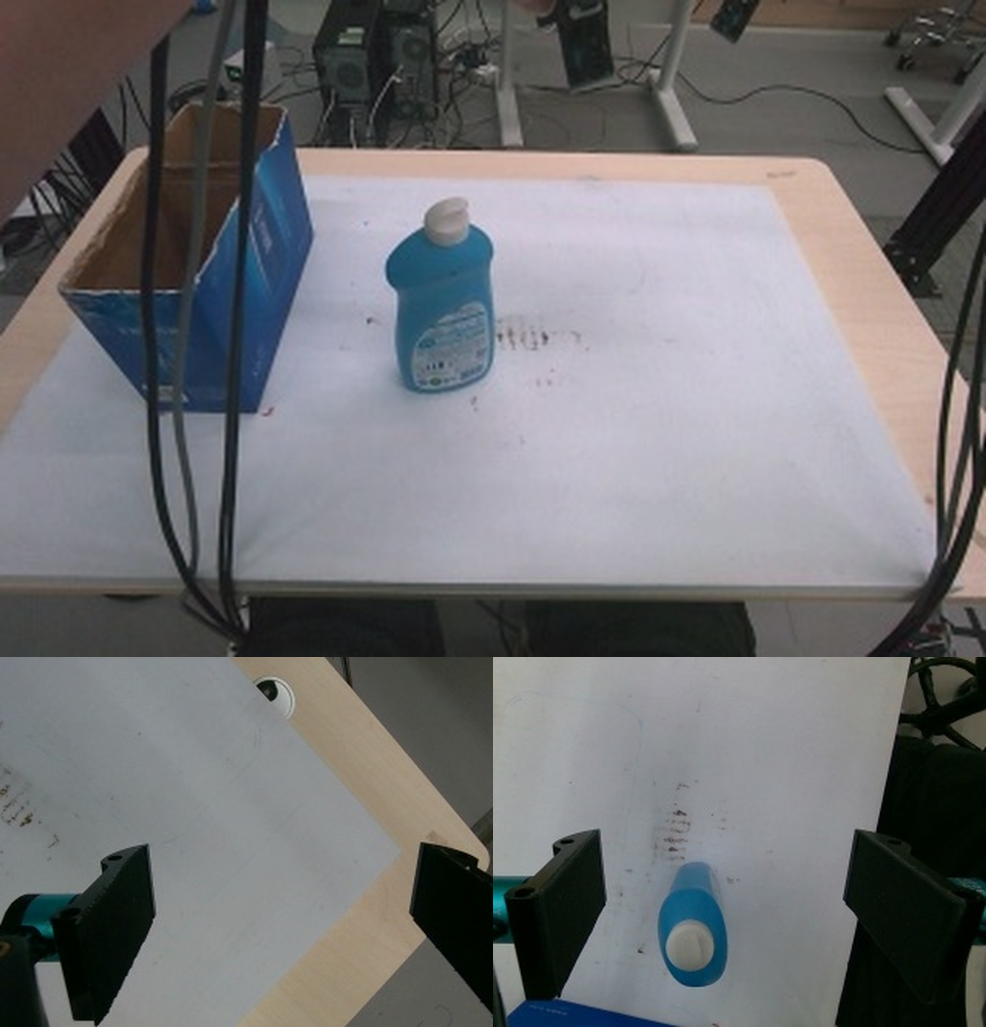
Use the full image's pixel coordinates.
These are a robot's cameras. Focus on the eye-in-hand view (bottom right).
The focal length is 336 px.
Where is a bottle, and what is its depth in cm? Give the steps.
Pixel: (693, 924)
Edge pixels: (658, 924), (724, 924)
Size in pixels = 724 - 658 = 66 px
Physical size ≈ 4.9 cm
Distance from the camera = focal length * physical size / size in pixels = 336 * 4.9 / 66 = 24.9 cm
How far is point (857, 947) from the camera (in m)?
0.442
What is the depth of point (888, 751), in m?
0.400
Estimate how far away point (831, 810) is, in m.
0.406
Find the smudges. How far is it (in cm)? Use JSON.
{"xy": [678, 831], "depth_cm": 41.6}
